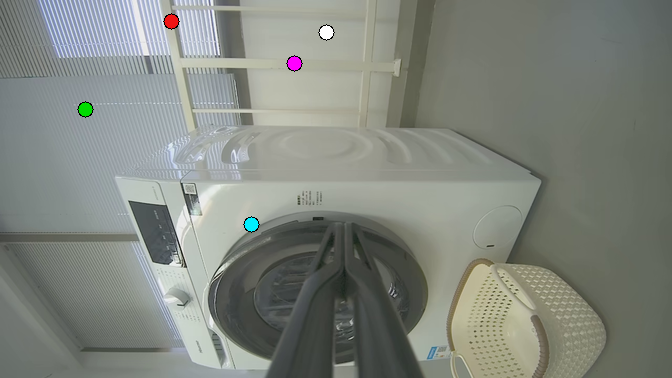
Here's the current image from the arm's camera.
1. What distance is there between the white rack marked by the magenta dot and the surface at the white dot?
~17.1 cm.
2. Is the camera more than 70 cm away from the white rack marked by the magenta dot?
Yep.
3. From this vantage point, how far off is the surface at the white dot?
~97.0 cm.
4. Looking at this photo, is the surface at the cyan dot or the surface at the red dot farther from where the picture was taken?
The surface at the red dot.
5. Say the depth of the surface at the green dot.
~93.4 cm.
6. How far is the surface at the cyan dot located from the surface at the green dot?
~100.4 cm.
